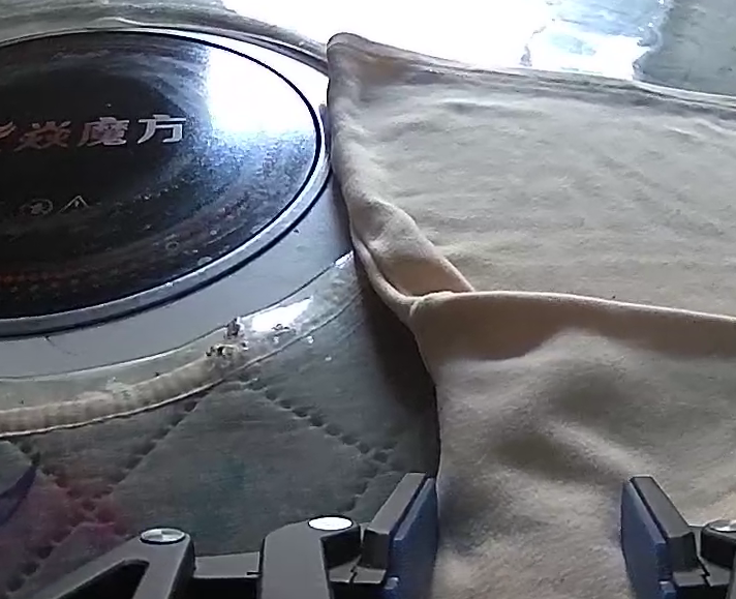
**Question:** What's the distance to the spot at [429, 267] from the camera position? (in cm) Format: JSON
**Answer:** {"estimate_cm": 23.1}

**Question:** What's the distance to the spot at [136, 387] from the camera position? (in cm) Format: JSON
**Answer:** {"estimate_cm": 20.6}

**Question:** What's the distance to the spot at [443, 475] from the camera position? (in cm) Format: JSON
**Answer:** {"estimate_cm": 17.2}

